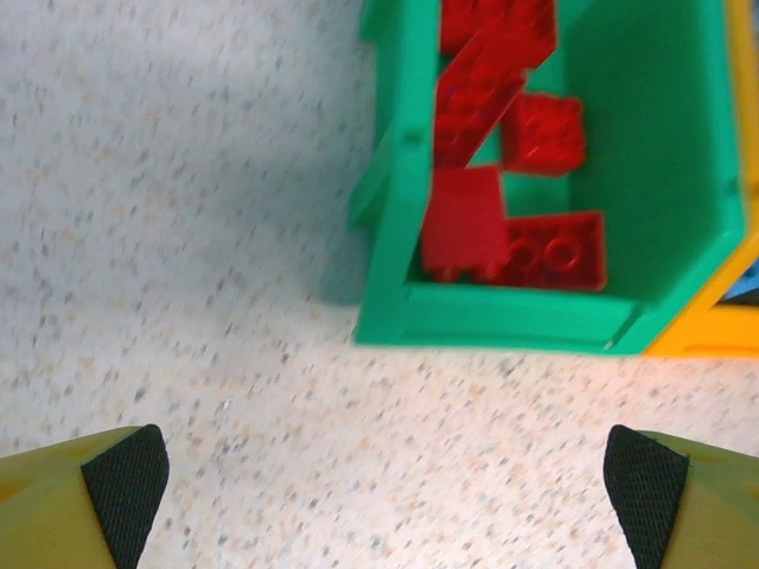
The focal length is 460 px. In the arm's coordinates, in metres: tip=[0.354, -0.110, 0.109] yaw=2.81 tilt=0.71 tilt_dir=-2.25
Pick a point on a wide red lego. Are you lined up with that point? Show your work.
Wide red lego: at (465, 243)
Spot straight below the gripper: (318, 413)
Gap right in the image ≈ 0.047 m
Gap up in the image ≈ 0.064 m
Image right, in the arm's axes = (cos(yaw), sin(yaw)) = (cos(2.81), sin(2.81)) = (-0.946, 0.326)
Image up, in the arm's axes = (-sin(yaw), cos(yaw)) = (-0.326, -0.946)
Move = gap right × image right + gap up × image up = 0.047 × (-0.946, 0.326) + 0.064 × (-0.326, -0.946) = (-0.065, -0.045) m
Target = tip + move = (0.354, -0.110) + (-0.065, -0.045) = (0.289, -0.155) m
Length of the move = √((-0.065)² + (-0.045)²) = 0.079 m
Lined up (within 0.02 m)? 0.079 ≥ 0.02, so no
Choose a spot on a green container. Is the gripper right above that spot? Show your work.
Green container: at (644, 62)
Spot straight below the gripper: (318, 413)
Gap right in the image ≈ 0.120 m
Gap up in the image ≈ 0.141 m
Image right, in the arm's axes = (cos(yaw), sin(yaw)) = (cos(2.81), sin(2.81)) = (-0.946, 0.326)
Image up, in the arm's axes = (-sin(yaw), cos(yaw)) = (-0.326, -0.946)
Move = gap right × image right + gap up × image up = 0.120 × (-0.946, 0.326) + 0.141 × (-0.326, -0.946) = (-0.159, -0.094) m
Target = tip + move = (0.354, -0.110) + (-0.159, -0.094) = (0.195, -0.204) m
Length of the move = √((-0.159)² + (-0.094)²) = 0.185 m
Lined up (within 0.02 m)? 0.185 ≥ 0.02, so no
